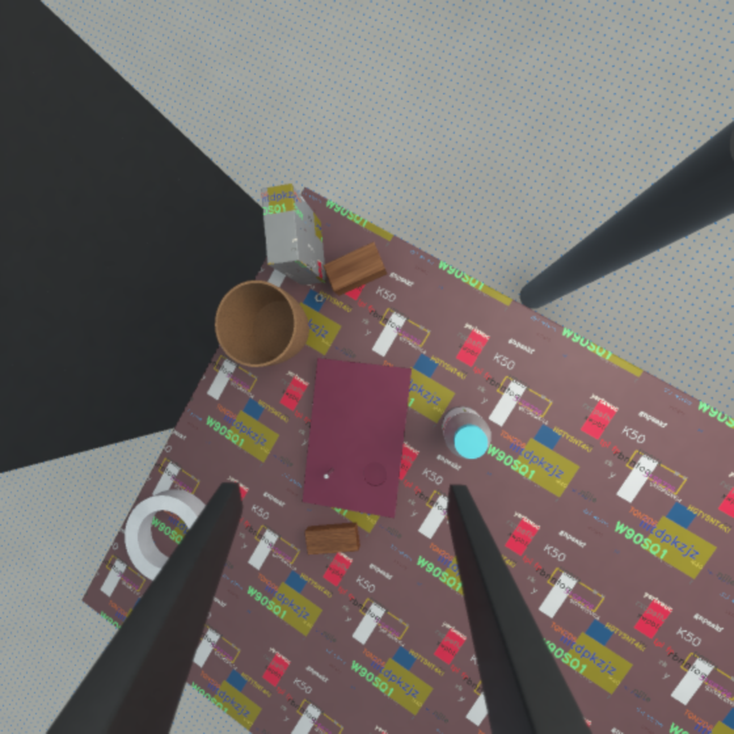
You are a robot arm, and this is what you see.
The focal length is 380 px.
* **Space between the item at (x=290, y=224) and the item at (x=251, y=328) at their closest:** 15 mm
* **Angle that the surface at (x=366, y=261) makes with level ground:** 0 deg
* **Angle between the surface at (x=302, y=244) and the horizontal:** 89 deg
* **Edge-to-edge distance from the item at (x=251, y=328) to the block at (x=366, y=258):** 42 mm
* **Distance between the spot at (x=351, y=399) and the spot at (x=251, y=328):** 155 mm
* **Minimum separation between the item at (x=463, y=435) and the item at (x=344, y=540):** 154 mm
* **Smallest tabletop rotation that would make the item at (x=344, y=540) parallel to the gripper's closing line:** 9 deg
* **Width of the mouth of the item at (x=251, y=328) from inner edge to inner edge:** 87 mm
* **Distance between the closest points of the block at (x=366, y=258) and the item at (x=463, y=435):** 178 mm
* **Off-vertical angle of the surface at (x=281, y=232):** 90 deg
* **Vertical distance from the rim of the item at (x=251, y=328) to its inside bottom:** 69 mm
